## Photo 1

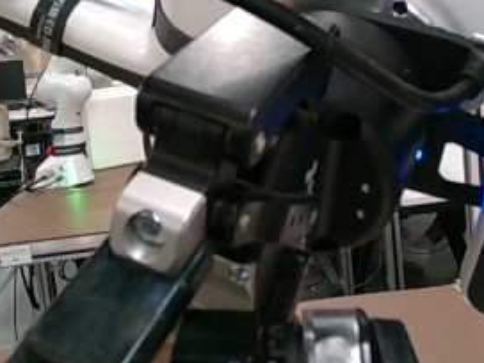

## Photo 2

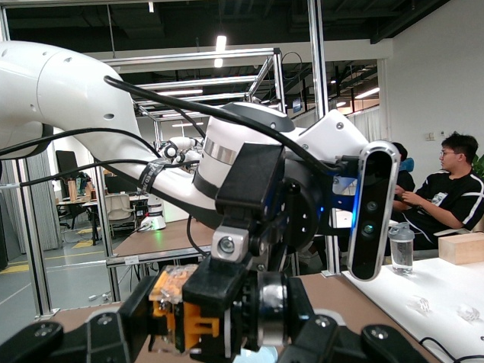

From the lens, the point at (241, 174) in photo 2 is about 17.4 centimetres away.
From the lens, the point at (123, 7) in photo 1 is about 38.4 centimetres away.
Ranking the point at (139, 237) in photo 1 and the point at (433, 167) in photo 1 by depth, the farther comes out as the point at (433, 167) in photo 1.
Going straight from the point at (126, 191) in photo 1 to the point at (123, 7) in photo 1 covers 25.2 centimetres.
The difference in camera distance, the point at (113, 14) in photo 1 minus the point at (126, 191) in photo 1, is 22.5 centimetres.
